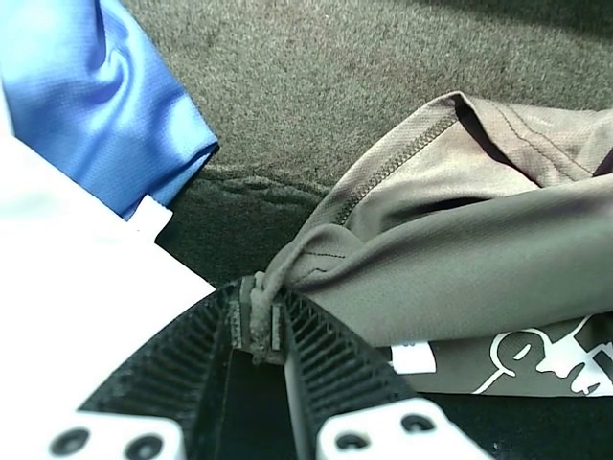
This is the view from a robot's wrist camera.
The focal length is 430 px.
(1) distance camera the surface at 511,20
Report lengths in mm. Just the number.
Solution: 208
(2) Of the blue shirt at 97,96 and the surface at 339,429, which is a longer way from the camera?
Solution: blue shirt at 97,96
(3) Of the surface at 346,388 and the surface at 384,338, which one is farther from the camera?
Solution: surface at 384,338
(4) At what distance from the camera does the surface at 71,149 appear (mm)? Just the number.
Solution: 183
(5) The surface at 470,159 is how far from the camera (mm)? Just the number.
Solution: 200
